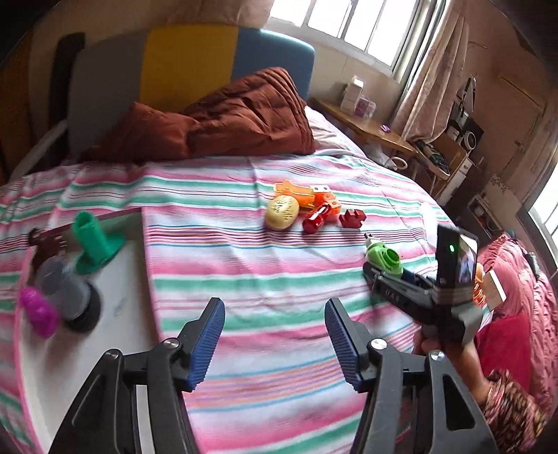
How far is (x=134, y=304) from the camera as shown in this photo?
6.85 inches

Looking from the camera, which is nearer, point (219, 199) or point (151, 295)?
point (151, 295)

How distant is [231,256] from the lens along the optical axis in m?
0.249

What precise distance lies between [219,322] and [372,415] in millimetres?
92

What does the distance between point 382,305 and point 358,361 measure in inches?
8.91

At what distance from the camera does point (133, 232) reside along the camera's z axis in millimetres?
220

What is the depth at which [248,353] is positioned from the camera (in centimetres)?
18.1

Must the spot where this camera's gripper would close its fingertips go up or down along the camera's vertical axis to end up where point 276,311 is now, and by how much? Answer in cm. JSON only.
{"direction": "down", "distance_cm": 3.6}

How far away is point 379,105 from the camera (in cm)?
122.9

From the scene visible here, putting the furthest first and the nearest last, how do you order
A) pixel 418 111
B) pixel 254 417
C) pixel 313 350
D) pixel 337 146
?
pixel 418 111 → pixel 337 146 → pixel 313 350 → pixel 254 417

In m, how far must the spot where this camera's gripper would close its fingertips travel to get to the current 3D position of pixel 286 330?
0.094

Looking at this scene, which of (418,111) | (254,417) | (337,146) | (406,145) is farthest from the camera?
(418,111)

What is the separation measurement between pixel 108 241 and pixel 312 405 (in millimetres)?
281

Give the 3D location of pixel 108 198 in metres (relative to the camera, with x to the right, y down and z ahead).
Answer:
(-0.257, -0.071, 0.255)

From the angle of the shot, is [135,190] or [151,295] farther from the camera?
[135,190]

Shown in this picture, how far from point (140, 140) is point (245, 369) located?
37.8cm

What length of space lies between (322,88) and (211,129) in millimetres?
1119

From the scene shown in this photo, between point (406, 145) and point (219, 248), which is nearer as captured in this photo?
point (219, 248)

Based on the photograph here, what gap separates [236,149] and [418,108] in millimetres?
1545

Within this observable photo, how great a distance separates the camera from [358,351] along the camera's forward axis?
73mm

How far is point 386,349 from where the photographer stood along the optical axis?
0.230ft

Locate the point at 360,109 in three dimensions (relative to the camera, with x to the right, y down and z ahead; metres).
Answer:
(0.528, -0.831, 1.054)

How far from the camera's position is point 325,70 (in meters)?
0.970

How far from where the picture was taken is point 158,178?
0.299 meters

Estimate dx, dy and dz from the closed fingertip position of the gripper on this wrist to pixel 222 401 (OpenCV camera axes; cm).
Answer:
(-4.4, 9.9, 1.3)

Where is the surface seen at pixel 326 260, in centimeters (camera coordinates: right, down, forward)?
(7.3, 2.2, 29.0)

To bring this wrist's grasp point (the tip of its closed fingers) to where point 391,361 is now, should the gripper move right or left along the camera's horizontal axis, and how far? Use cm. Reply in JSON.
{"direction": "right", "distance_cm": 4.4}
